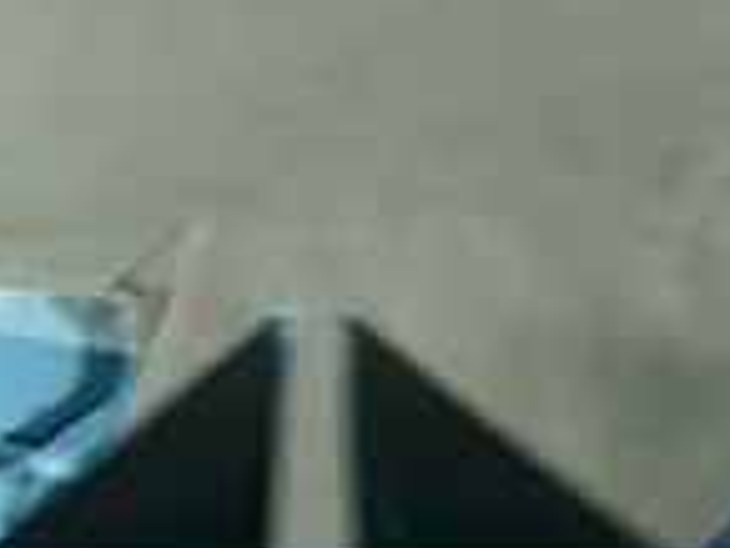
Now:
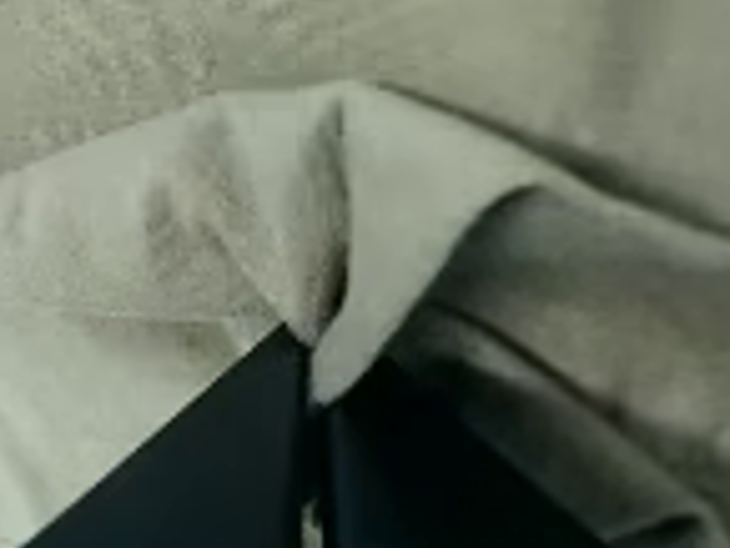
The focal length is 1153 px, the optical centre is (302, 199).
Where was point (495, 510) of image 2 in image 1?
on the gripper
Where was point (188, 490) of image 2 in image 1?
on the gripper
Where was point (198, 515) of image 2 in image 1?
on the gripper
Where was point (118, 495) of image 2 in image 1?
on the gripper
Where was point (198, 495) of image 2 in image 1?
on the gripper
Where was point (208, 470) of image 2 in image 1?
on the gripper
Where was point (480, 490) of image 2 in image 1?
on the gripper
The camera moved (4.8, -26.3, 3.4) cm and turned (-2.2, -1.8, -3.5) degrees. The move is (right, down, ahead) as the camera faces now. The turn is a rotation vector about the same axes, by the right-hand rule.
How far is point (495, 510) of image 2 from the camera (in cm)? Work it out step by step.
Match in image 1: it moves with the camera, so can't triangulate
Estimated depth ≈ 13.1 cm
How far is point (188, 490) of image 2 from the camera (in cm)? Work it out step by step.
Match in image 1: it moves with the camera, so can't triangulate
Estimated depth ≈ 13.3 cm
